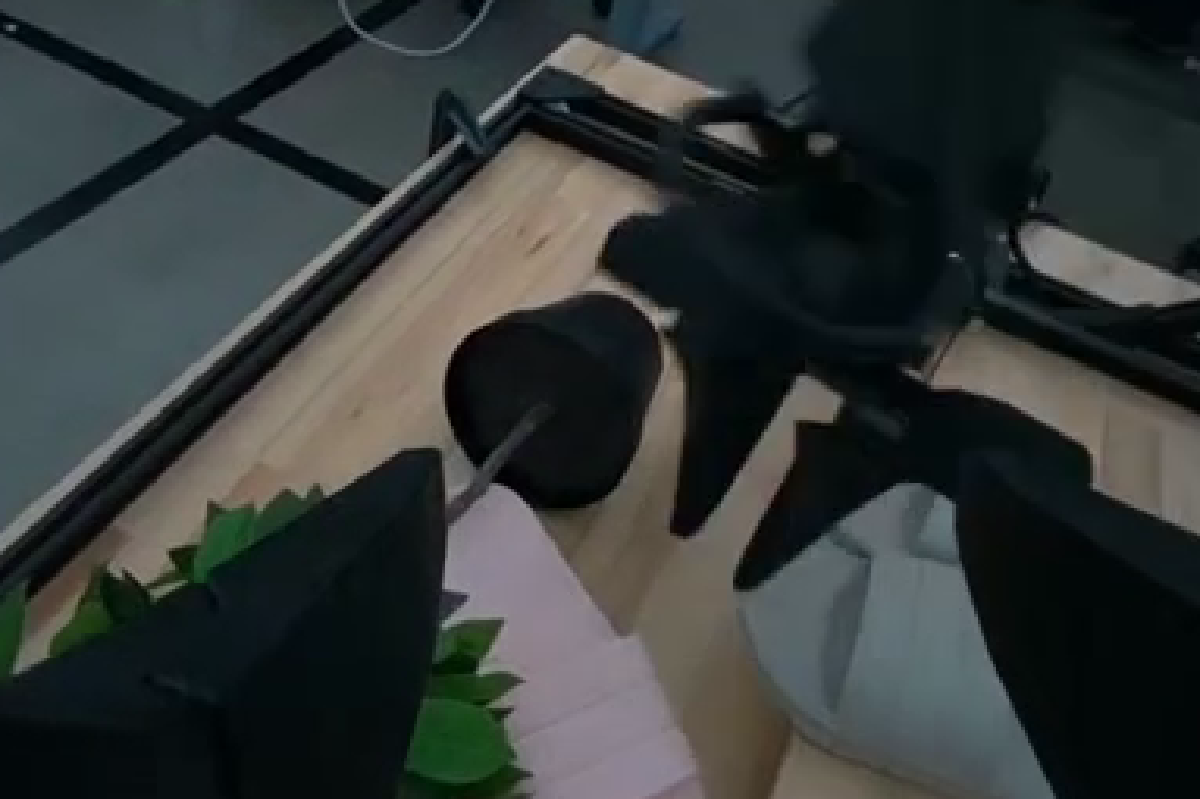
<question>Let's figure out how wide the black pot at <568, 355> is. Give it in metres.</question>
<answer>0.123 metres</answer>
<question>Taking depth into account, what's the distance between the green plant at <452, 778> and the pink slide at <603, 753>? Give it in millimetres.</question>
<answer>142 millimetres</answer>
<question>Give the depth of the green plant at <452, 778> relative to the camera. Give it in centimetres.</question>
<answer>33.4 centimetres</answer>
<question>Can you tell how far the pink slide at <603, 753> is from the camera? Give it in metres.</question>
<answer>0.461 metres</answer>
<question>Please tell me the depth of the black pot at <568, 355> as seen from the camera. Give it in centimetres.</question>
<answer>56.4 centimetres</answer>
